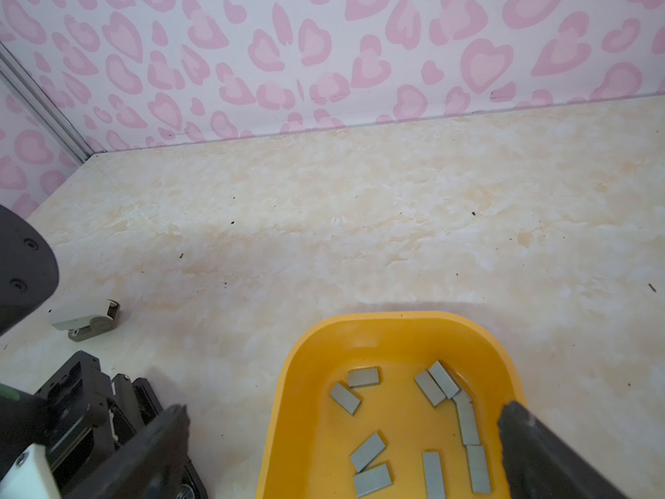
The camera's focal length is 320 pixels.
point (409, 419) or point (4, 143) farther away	Point (4, 143)
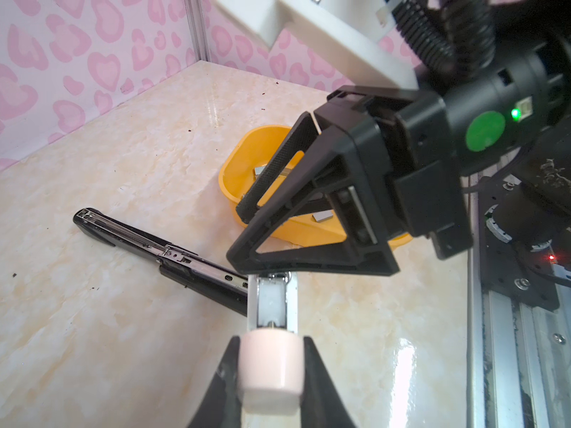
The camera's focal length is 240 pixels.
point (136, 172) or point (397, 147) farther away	Point (136, 172)
